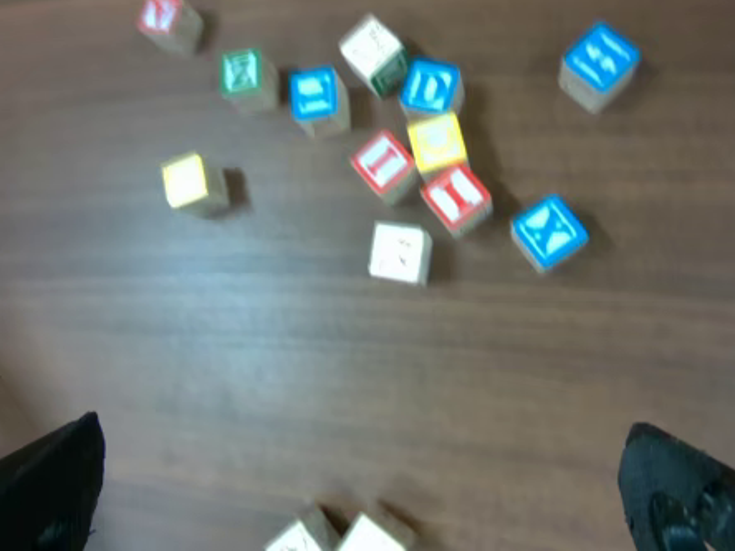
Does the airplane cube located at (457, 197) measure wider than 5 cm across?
No.
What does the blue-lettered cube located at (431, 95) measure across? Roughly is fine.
Around 4 cm.
